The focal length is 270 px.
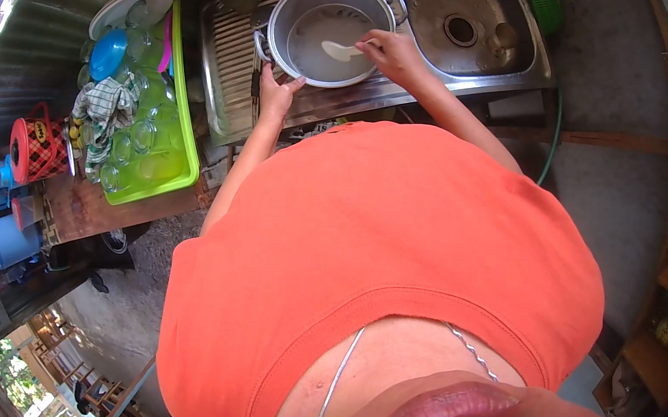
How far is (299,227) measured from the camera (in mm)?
196

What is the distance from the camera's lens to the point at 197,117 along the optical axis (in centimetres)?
86.7

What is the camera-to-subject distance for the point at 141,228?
1330mm

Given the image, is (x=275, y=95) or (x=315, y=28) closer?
(x=275, y=95)

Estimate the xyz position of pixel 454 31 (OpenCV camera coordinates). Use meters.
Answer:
(0.364, -0.511, 0.591)

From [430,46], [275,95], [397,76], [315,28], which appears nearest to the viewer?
[397,76]

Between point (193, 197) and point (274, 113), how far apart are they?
32.4cm

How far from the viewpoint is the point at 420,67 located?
0.34m

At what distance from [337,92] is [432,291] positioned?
0.53 metres

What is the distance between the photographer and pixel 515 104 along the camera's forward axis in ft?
3.00

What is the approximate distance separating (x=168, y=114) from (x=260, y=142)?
0.35 m

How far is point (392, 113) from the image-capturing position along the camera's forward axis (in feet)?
3.21

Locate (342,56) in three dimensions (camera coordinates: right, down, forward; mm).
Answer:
(18, -297, 459)

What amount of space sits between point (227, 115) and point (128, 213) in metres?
0.44

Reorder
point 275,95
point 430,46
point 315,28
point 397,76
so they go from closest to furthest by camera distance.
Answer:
point 397,76 < point 275,95 < point 315,28 < point 430,46

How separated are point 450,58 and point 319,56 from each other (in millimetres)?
394

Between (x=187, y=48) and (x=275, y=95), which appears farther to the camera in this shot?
(x=187, y=48)

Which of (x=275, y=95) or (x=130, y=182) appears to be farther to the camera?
(x=130, y=182)

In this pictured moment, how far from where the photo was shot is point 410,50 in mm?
328

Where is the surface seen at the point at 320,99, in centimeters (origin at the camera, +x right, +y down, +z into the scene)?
(-3.0, -25.8, 58.9)

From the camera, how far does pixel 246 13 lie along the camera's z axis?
1.654 feet

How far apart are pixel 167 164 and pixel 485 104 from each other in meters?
1.43

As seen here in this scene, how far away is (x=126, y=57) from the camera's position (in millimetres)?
361
